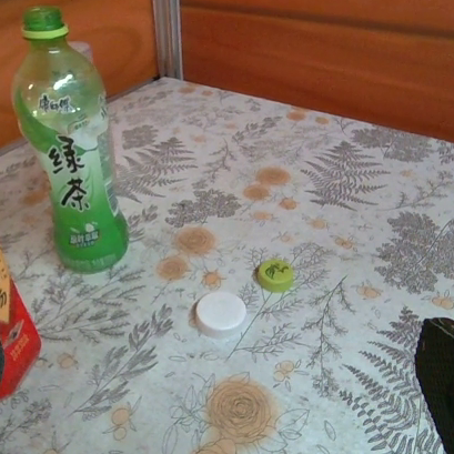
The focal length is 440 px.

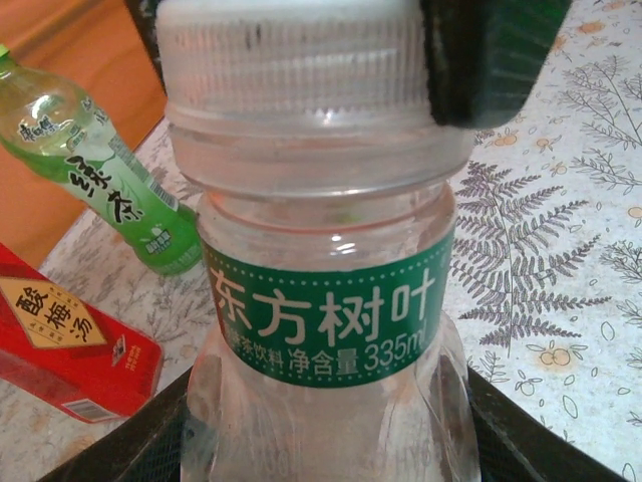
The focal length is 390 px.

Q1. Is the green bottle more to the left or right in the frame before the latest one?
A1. Left

